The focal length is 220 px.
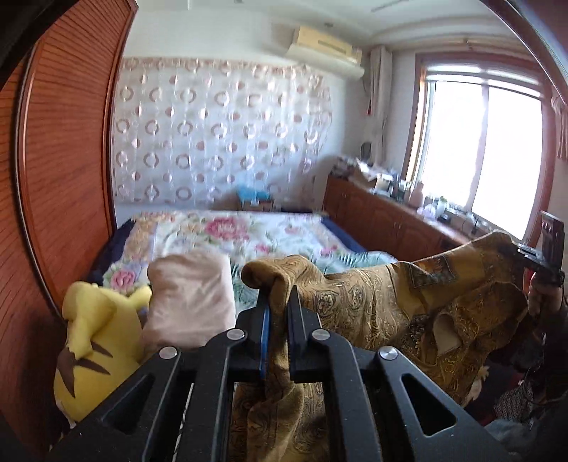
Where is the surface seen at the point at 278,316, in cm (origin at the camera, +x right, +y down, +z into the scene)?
(0.0, 3.6, 9.8)

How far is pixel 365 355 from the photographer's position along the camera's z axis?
0.221ft

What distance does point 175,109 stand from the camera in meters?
1.421

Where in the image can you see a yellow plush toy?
(96, 345)

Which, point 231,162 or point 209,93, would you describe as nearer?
point 209,93

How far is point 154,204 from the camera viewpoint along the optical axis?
1709mm

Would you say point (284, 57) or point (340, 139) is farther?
point (340, 139)

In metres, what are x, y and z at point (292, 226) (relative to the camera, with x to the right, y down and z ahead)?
(0.091, -0.081, 1.380)

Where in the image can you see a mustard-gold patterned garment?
(373, 306)

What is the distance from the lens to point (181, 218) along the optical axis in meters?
1.214

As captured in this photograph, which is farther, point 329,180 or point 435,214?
point 329,180

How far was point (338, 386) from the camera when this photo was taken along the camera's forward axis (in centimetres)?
5.0

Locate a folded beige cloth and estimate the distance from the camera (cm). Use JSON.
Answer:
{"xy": [192, 299], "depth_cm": 32.7}

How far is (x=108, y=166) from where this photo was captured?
0.806 m

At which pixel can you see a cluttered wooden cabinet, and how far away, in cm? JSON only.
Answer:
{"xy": [391, 220], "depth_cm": 149.1}

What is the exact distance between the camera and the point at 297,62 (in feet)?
5.004

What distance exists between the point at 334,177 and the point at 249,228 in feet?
4.078

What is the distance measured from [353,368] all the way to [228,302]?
1.013ft

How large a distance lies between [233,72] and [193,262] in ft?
5.826

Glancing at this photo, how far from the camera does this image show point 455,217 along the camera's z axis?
120.1 cm

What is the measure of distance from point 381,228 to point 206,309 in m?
1.586
